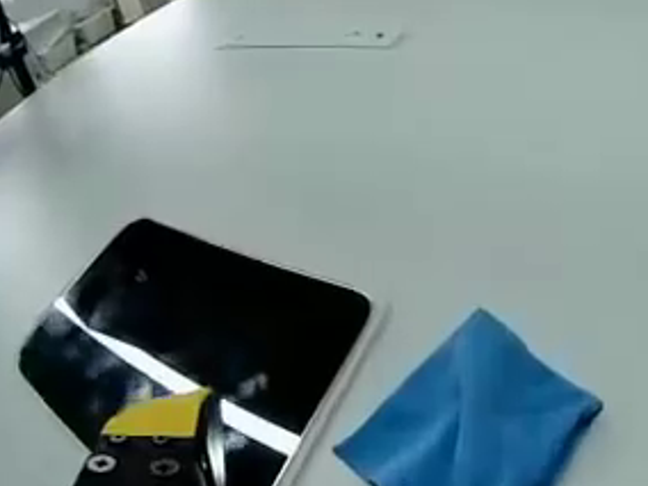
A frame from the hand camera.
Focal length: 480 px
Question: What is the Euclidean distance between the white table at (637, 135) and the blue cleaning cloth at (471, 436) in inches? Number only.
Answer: 10.6

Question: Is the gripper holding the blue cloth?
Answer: No, the blue cloth is lying on the table away from the gripper.

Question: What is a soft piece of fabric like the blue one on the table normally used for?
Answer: Wiping surfaces clean

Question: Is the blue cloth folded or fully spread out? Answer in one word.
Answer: Folded

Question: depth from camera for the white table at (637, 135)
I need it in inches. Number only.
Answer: 11.7

